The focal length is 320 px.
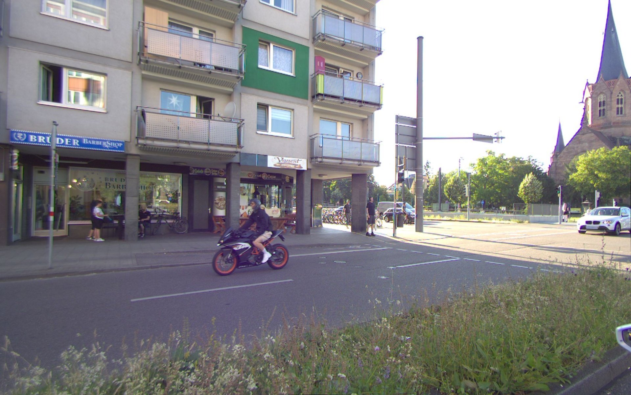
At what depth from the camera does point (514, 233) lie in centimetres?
1733

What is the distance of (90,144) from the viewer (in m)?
11.0

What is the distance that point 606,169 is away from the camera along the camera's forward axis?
7019 centimetres

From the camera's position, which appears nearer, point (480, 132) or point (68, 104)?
point (68, 104)

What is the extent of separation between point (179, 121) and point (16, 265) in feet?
21.0

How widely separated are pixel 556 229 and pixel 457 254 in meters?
13.9

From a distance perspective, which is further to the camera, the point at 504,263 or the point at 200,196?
the point at 200,196

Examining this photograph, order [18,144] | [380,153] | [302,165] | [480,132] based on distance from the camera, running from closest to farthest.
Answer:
1. [18,144]
2. [302,165]
3. [380,153]
4. [480,132]

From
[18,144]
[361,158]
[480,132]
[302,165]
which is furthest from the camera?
[480,132]

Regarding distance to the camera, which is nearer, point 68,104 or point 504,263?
point 504,263

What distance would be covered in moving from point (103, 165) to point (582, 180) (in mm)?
89380

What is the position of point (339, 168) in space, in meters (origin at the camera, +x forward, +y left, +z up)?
(16.69, -1.13, 1.58)

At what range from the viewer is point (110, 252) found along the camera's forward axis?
9.10 meters

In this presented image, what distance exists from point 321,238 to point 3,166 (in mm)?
10932

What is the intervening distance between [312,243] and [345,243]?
4.89ft

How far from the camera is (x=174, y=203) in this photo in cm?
1531

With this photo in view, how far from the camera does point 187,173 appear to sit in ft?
50.6

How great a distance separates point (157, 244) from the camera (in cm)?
1073

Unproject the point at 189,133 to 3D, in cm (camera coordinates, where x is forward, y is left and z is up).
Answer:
(1198, 477, 235)

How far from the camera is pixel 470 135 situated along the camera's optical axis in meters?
22.2

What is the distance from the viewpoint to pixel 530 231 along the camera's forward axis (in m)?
18.5

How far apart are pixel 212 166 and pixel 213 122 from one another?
350cm

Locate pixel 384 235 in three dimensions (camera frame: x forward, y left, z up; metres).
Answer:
(15.68, -3.22, -1.66)
